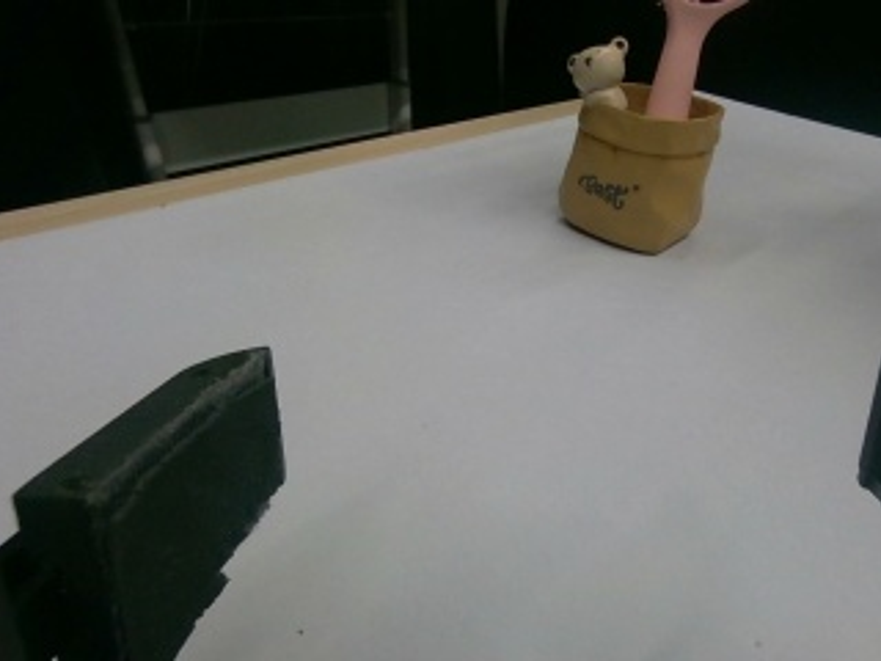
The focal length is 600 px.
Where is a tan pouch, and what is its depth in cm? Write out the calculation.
Pixel: (640, 158)
Edges: (573, 152), (702, 182)
Size in the image = √((702 − 573)² + (182 − 152)²) = 132 px
Real size ≈ 7.3 cm
Distance = focal length × real size ÷ size in the image = 600 × 7.3 ÷ 132 = 33.2 cm
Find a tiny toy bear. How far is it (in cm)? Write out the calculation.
Pixel: (596, 70)
Edges: (597, 48), (597, 103)
Size in the image = 103 − 48 = 55 px
Real size ≈ 2.7 cm
Distance = focal length × real size ÷ size in the image = 600 × 2.7 ÷ 55 = 29.5 cm
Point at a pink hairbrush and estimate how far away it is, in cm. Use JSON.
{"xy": [681, 42], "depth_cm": 32.5}
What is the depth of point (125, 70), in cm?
134.5
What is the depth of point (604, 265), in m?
0.330
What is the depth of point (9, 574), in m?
0.051
